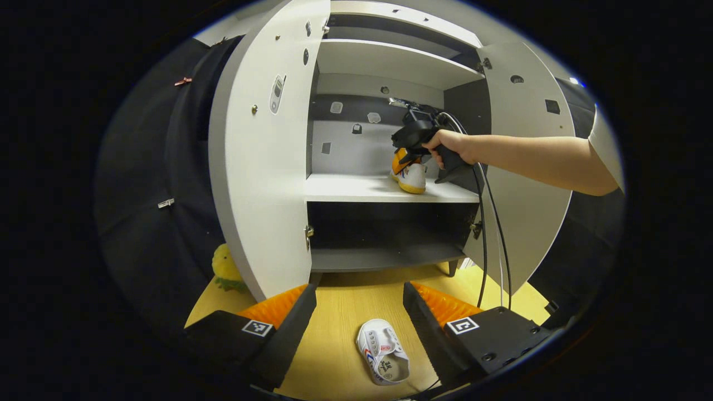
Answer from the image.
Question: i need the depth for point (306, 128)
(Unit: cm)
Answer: 29.6 cm.

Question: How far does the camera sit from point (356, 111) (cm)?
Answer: 50.8 cm.

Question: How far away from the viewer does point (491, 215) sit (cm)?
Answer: 35.3 cm.

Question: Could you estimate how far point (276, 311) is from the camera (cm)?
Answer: 9.1 cm.

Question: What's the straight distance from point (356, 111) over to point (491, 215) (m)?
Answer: 0.530 m.

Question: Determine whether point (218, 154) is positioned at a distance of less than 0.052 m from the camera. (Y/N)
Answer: N.

